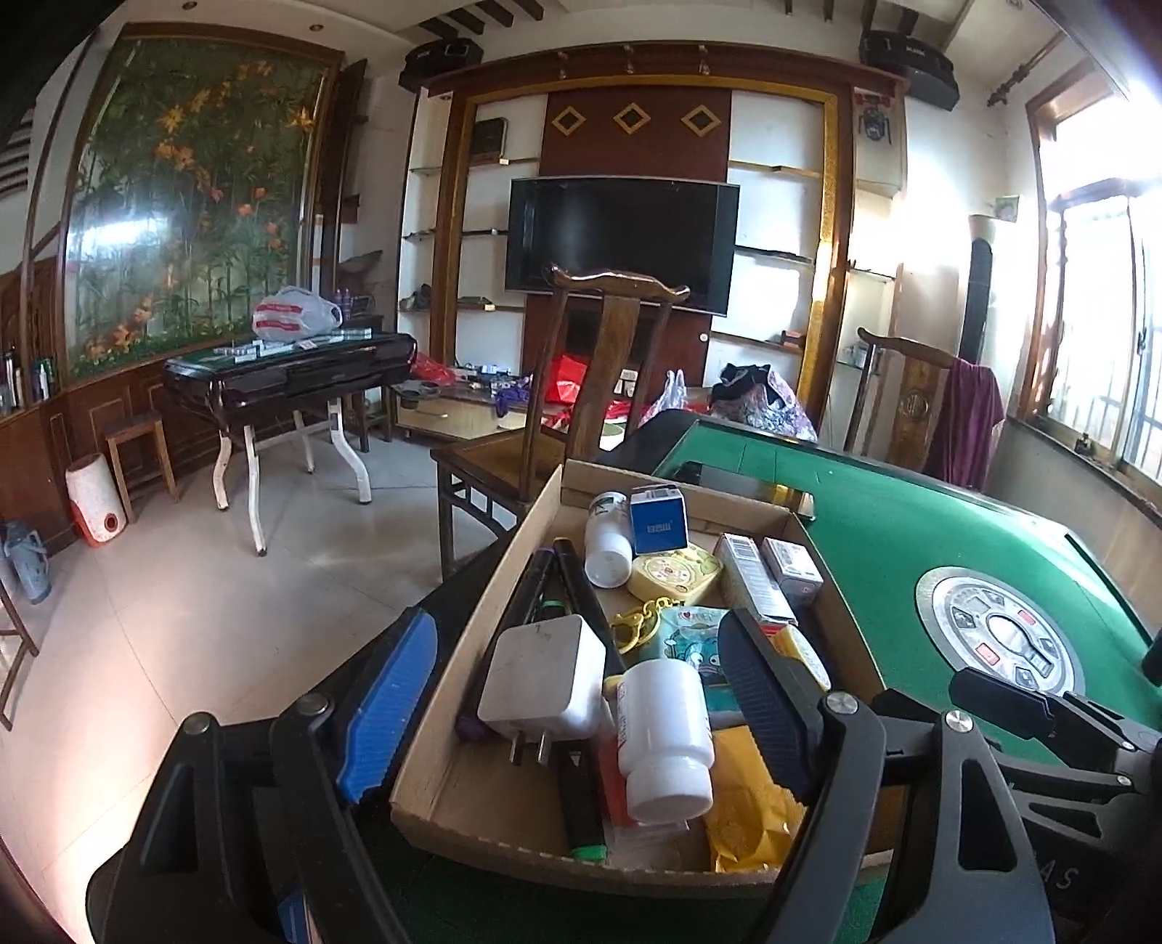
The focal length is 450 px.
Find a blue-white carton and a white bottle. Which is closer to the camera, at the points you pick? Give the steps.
Blue-white carton: pixel (658, 518), depth ≈ 27.3 cm
White bottle: pixel (665, 738), depth ≈ 13.2 cm
Depths: 13.2 < 27.3
Closer: white bottle
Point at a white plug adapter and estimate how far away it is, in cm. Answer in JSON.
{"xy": [543, 680], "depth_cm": 16.3}
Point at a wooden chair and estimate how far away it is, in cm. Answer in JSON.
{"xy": [582, 407], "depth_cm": 100.4}
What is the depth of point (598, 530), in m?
0.282
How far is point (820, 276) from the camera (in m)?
1.737
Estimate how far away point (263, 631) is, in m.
1.084
